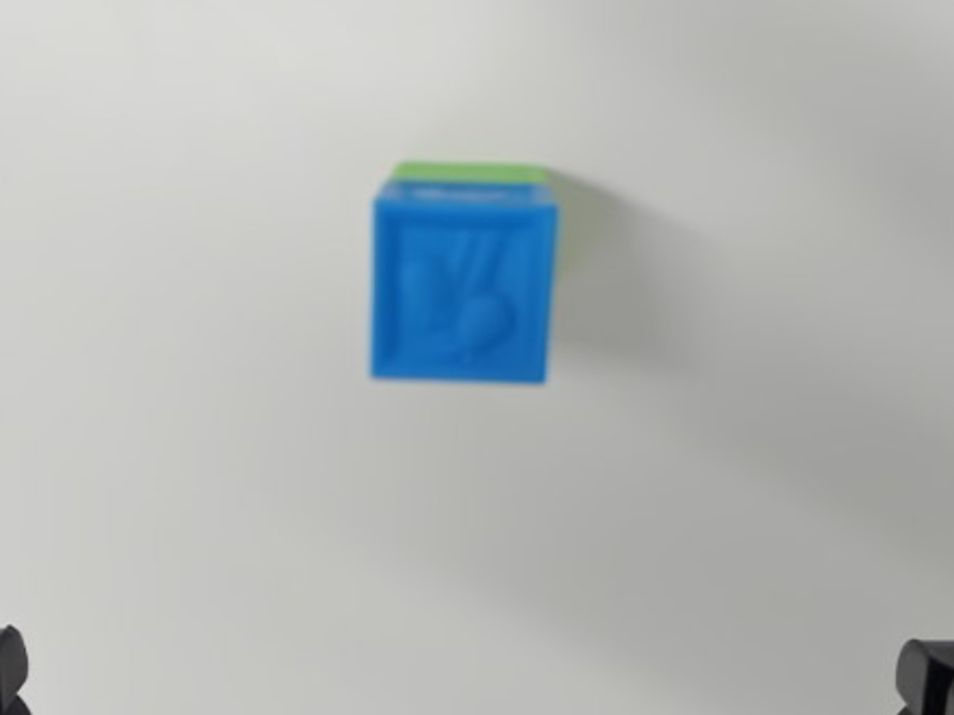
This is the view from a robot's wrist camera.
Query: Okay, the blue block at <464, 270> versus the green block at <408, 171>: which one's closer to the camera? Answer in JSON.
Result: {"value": "blue block"}
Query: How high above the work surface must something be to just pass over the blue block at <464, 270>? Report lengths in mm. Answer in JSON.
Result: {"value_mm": 104}
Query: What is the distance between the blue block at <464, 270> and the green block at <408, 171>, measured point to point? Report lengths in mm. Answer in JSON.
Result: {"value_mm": 82}
